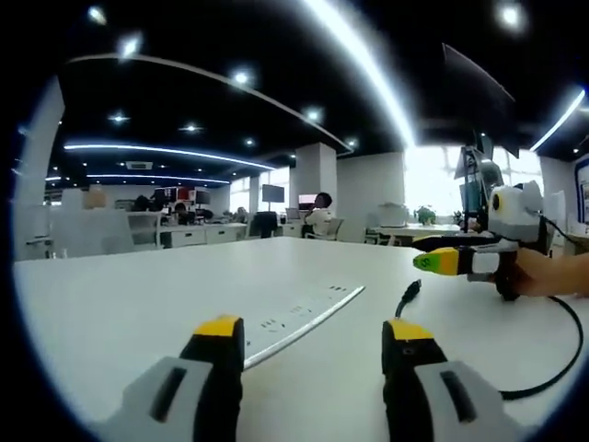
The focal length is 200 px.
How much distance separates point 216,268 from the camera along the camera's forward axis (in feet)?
1.242

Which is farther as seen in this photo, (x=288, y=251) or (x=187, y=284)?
(x=288, y=251)

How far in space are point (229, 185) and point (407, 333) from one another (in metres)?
6.491

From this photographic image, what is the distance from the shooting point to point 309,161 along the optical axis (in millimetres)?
4144

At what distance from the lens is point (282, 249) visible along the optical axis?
65.9 centimetres

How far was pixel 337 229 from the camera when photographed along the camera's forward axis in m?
3.225

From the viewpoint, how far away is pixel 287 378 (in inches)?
4.18

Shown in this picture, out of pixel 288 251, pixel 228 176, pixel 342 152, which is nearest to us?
pixel 288 251

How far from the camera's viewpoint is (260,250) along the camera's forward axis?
0.625 meters

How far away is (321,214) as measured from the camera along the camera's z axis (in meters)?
3.085

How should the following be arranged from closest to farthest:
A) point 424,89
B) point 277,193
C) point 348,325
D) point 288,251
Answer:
point 348,325, point 288,251, point 424,89, point 277,193

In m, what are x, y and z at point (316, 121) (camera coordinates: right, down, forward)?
(0.152, -2.027, 3.333)

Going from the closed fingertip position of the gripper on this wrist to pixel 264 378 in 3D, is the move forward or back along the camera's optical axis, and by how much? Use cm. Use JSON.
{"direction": "back", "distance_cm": 2.0}

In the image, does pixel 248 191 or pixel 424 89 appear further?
pixel 248 191

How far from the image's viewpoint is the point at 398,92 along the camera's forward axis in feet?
7.035

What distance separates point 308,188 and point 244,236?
2233 mm

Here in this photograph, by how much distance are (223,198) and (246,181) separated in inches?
38.94

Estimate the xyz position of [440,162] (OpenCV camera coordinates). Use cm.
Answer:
(297.7, -145.0, 346.1)

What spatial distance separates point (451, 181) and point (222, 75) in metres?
4.696

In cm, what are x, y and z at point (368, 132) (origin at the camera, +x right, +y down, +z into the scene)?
(128.4, -201.4, 364.2)

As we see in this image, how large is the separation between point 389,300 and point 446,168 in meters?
4.579

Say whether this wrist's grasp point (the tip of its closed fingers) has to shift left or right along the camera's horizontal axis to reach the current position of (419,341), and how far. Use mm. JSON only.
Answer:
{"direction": "right", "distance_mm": 60}

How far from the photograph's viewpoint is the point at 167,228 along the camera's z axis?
66.49 inches

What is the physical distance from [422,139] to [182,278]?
15.071 ft

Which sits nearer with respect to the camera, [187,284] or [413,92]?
[187,284]

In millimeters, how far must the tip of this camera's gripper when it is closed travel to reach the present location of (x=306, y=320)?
84

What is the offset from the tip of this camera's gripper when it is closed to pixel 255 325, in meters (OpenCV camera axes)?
(-0.052, 0.051, 0.053)
